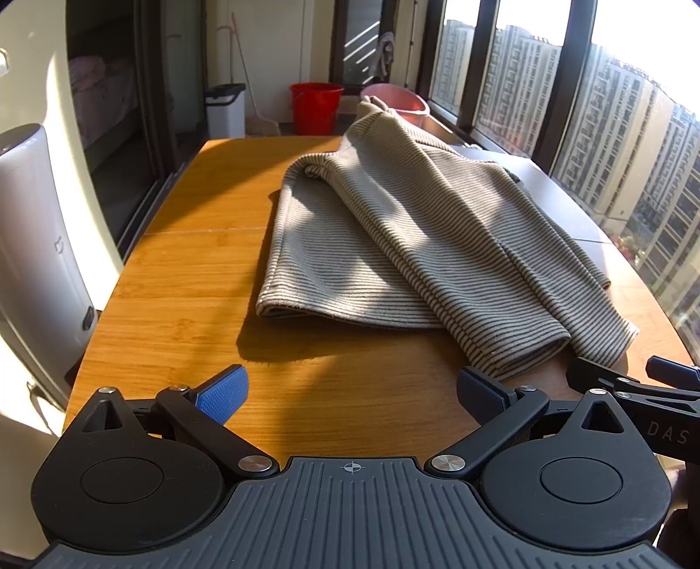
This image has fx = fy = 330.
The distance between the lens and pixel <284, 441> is 14.4 cm.
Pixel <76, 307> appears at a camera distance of 22.5 cm.
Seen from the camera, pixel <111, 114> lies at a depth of 139.6 cm.
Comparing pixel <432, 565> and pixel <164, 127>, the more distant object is pixel <164, 127>.
